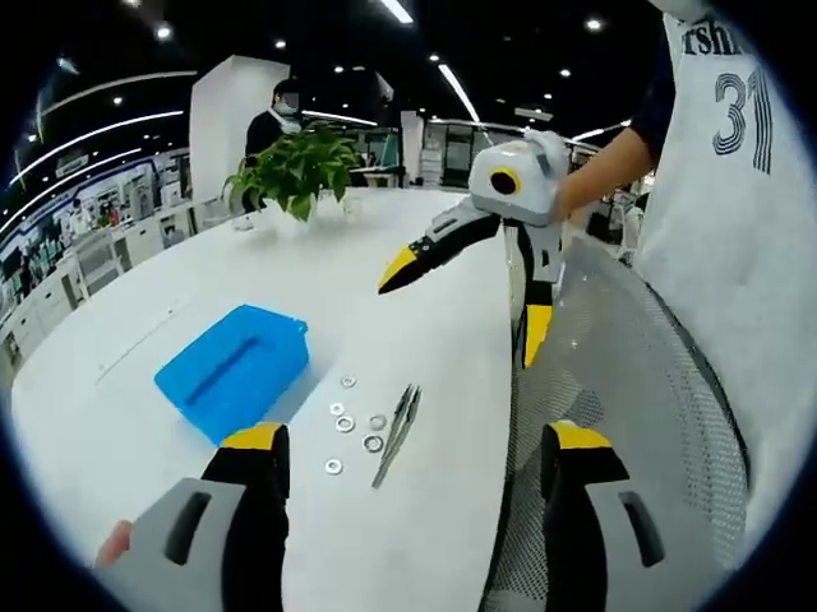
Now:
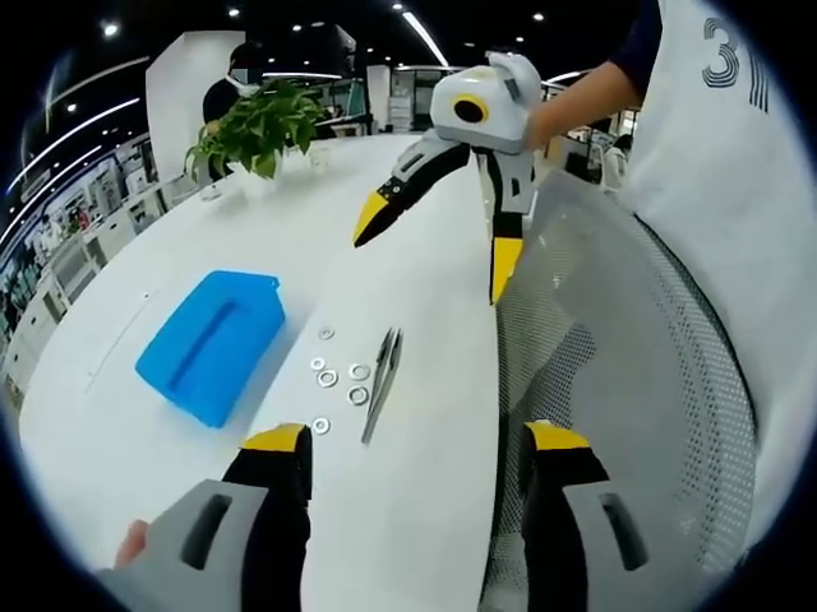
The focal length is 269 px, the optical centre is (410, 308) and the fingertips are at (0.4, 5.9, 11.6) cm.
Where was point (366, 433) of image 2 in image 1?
[377, 479]
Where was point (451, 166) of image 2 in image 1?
[482, 234]
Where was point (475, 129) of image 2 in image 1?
[508, 201]
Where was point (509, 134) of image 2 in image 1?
[539, 207]
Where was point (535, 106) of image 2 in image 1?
[563, 179]
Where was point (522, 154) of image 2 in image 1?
[550, 226]
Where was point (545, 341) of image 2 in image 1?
[555, 405]
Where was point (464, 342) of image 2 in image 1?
[478, 402]
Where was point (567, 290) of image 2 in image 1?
[579, 354]
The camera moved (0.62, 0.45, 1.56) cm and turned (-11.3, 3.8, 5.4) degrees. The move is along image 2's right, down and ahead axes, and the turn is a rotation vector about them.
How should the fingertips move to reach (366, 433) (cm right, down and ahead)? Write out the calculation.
Same point in image 1: (377, 479)
Lens distortion: too large to triangulate
Depth ≈ 19.5 cm
Right of the camera ≈ -3.5 cm
Down from the camera ≈ 9.9 cm
Offset = (right, down, depth) - fingertips = (-3.5, 9.9, 19.5) - (0.4, 5.9, 11.6) = (-3.9, 4.0, 7.9) cm
If I closed now, would that point be between the fingertips? no
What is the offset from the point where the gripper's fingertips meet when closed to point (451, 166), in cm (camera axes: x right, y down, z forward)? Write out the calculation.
Same point in image 1: (482, 234)
Lens distortion: too large to triangulate
Depth ≈ 21.0 cm
Right of the camera ≈ 3.6 cm
Down from the camera ≈ -12.4 cm
Offset = (right, down, depth) - fingertips = (3.6, -12.4, 21.0) - (0.4, 5.9, 11.6) = (3.2, -18.3, 9.4) cm
If I closed now, would that point be between the fingertips? no
